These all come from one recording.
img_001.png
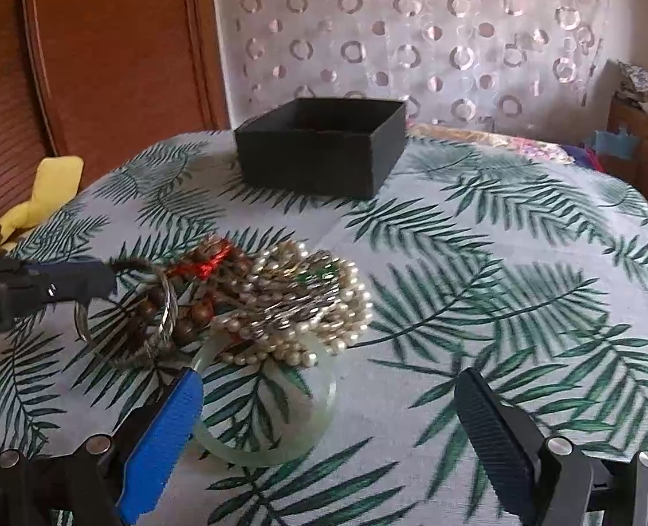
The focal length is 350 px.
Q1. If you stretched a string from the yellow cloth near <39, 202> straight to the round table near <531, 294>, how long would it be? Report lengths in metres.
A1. 0.756

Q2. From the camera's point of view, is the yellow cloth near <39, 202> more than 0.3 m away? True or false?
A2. true

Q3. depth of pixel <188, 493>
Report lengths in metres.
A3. 0.115

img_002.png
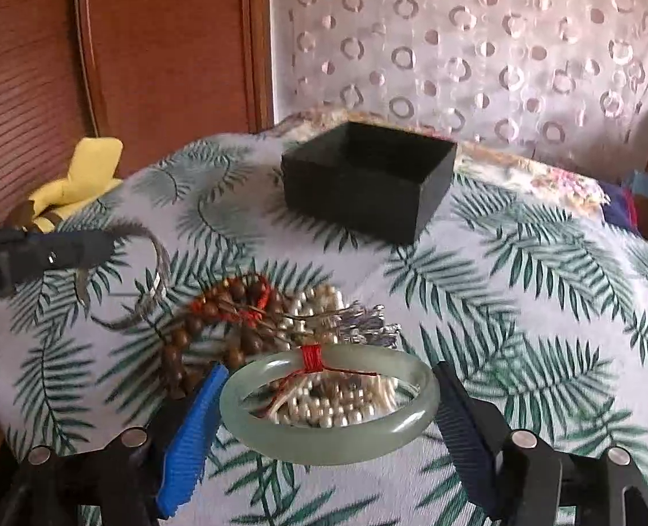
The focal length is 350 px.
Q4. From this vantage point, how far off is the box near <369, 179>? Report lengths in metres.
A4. 0.263

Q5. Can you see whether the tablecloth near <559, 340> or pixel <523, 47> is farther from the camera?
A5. pixel <523, 47>

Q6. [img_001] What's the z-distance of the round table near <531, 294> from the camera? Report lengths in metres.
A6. 0.186

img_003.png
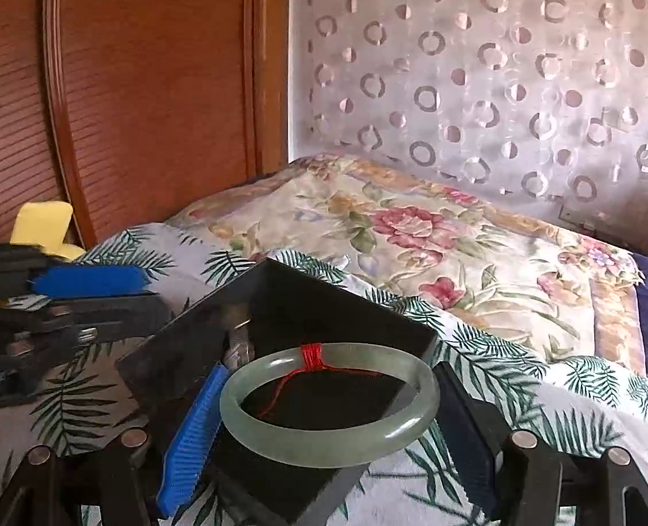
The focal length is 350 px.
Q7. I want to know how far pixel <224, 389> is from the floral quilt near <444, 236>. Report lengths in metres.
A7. 0.945

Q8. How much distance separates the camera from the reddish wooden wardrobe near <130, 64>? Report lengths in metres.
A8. 0.734

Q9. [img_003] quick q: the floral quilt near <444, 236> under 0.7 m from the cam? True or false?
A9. false

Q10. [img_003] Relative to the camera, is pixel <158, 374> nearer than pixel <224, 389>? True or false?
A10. false

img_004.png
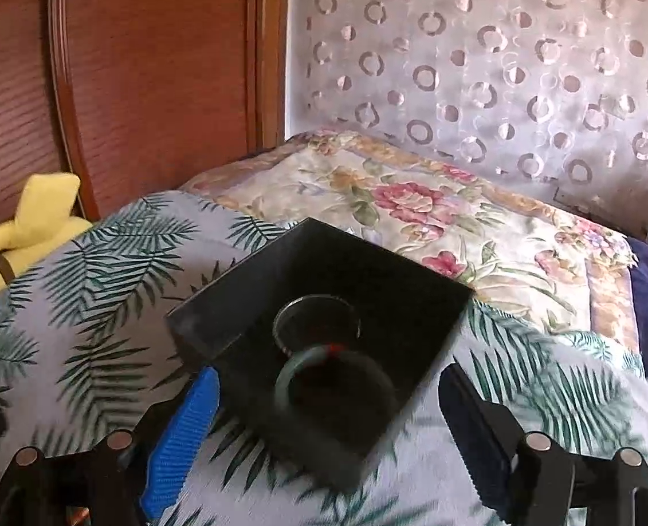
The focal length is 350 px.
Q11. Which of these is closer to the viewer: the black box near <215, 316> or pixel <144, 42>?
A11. black box near <215, 316>

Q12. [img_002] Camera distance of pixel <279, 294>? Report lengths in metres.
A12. 0.229

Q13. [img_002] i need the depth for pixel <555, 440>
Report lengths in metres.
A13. 0.147

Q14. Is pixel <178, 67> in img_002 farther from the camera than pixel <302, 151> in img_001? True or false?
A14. true

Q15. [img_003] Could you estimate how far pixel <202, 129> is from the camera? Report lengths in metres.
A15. 1.049

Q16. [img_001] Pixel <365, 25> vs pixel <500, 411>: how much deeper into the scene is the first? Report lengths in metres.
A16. 1.617

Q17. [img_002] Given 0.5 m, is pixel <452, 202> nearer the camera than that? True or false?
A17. true

